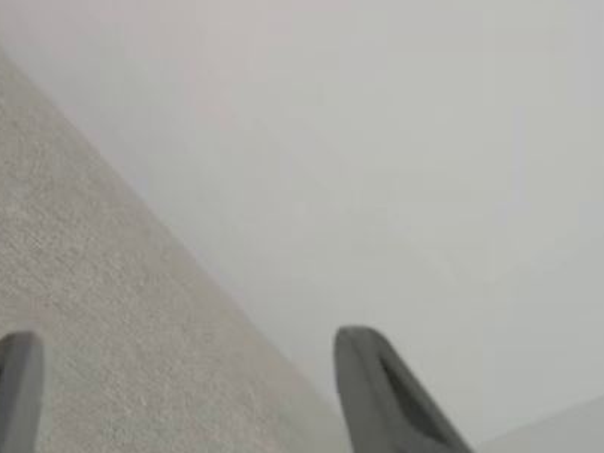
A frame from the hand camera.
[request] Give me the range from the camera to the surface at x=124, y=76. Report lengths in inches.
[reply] Along the camera's viewing axis, the surface at x=124, y=76 is 21.5 in out.
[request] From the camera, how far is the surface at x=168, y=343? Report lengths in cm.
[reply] In this image, the depth of the surface at x=168, y=343 is roughly 34.7 cm.
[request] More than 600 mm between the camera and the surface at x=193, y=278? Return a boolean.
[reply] false
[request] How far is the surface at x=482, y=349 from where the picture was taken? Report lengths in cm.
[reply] Seen from the camera, the surface at x=482, y=349 lies at a depth of 75.6 cm.
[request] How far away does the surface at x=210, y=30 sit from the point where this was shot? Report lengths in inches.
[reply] The z-distance from the camera to the surface at x=210, y=30 is 20.9 in.
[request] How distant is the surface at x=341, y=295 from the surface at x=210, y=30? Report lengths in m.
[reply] The surface at x=341, y=295 lies at a distance from the surface at x=210, y=30 of about 0.284 m.
